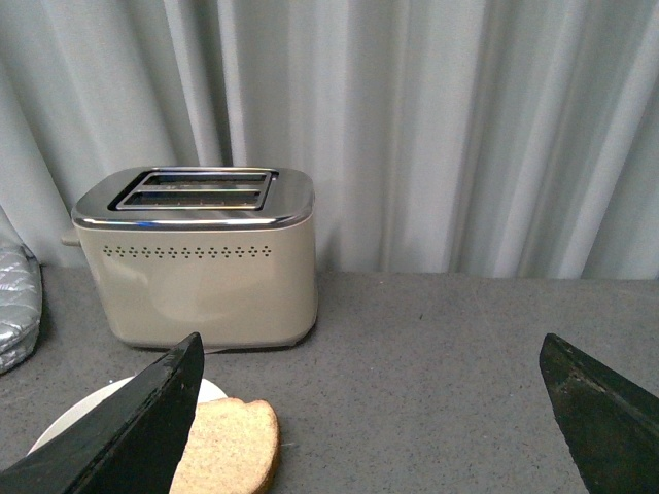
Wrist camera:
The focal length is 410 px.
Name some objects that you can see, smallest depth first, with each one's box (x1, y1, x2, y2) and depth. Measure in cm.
- bread slice: [170, 398, 280, 494], 35.0 cm
- beige toaster: [72, 167, 317, 351], 41.4 cm
- silver padded bag: [0, 245, 42, 374], 53.7 cm
- grey curtain: [0, 0, 659, 278], 57.3 cm

